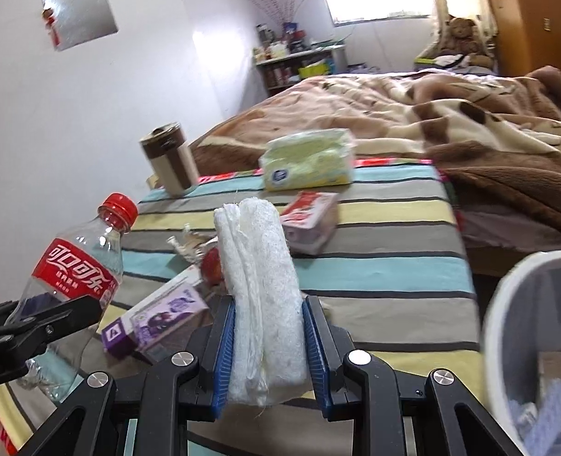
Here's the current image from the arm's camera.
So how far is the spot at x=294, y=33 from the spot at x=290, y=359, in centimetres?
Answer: roughly 285.0 centimetres
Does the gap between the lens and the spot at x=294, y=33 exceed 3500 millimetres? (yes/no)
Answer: no
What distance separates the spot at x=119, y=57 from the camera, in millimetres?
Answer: It's about 1140 millimetres away.
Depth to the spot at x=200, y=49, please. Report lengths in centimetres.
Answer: The depth is 164.9 centimetres.
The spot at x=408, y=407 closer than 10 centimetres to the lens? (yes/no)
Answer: yes
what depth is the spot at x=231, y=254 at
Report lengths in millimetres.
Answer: Approximately 125 millimetres.
